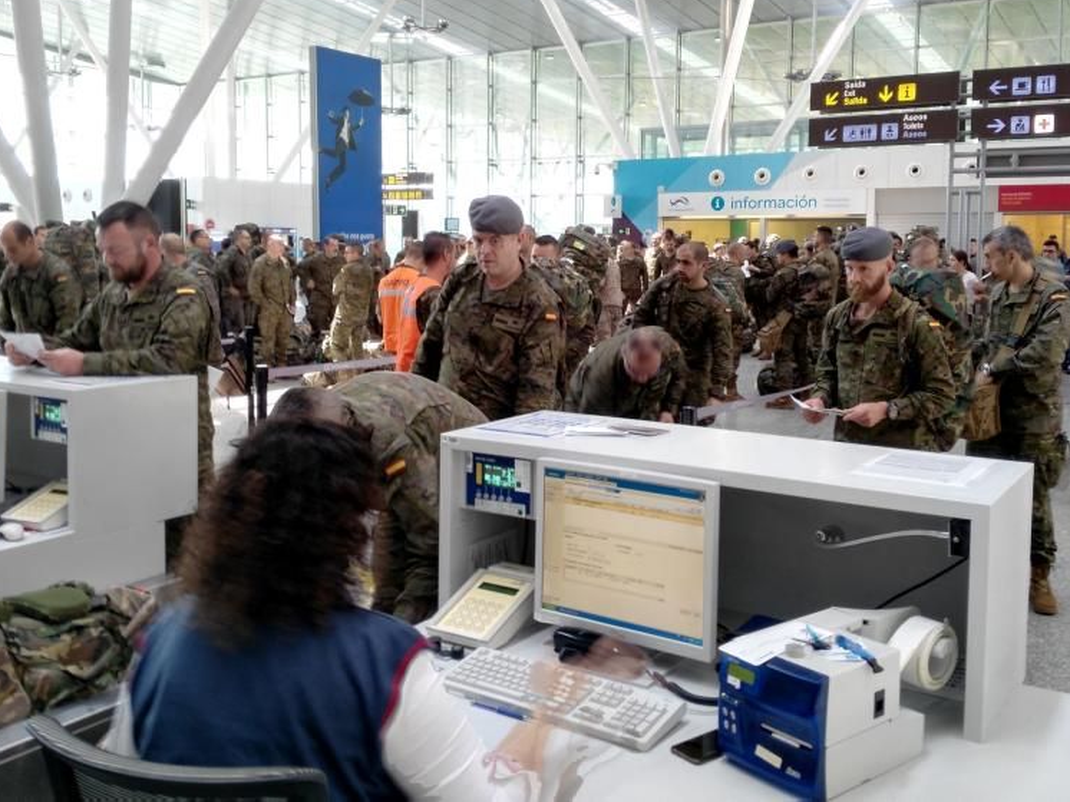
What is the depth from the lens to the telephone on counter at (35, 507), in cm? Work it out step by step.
Edge pixels: (3, 521), (67, 484)
Actual size parallel to the image plane ≈ 22.8 cm
Size in the image = √((67 - 3)² + (521 - 484)²) = 74 px
Focal length ≈ 990 px
Distance from the camera = focal length · actual size / size in the image = 990 · 22.8 / 74 = 305.0 cm
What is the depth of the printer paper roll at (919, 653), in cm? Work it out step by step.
Edge pixels: (923, 615), (923, 691)
Actual size parallel to the image plane ≈ 13.5 cm
Size in the image = 691 - 615 = 76 px
Distance from the camera = focal length · actual size / size in the image = 990 · 13.5 / 76 = 175.9 cm
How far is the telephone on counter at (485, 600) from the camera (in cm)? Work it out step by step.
Edge pixels: (453, 645), (531, 569)
Actual size parallel to the image plane ≈ 24.3 cm
Size in the image = √((531 - 453)² + (645 - 569)²) = 109 px
Distance from the camera = focal length · actual size / size in the image = 990 · 24.3 / 109 = 220.7 cm
